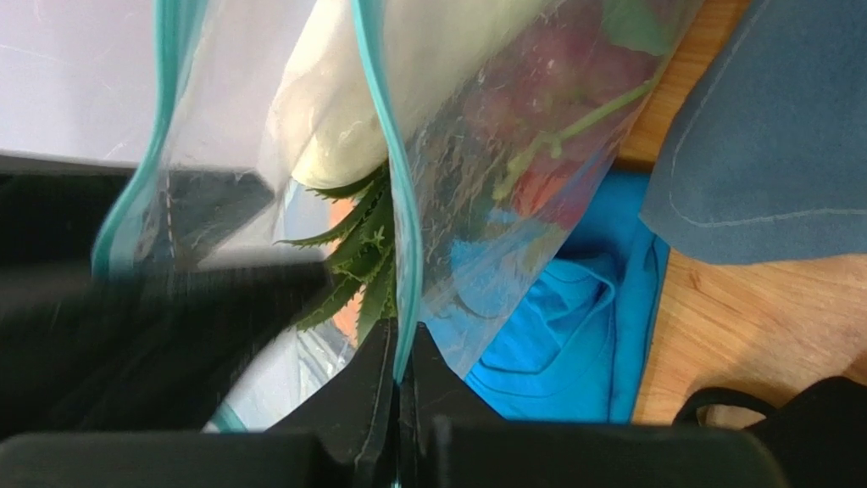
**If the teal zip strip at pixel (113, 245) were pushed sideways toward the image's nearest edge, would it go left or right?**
left

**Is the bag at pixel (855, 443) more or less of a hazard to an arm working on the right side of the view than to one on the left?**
more

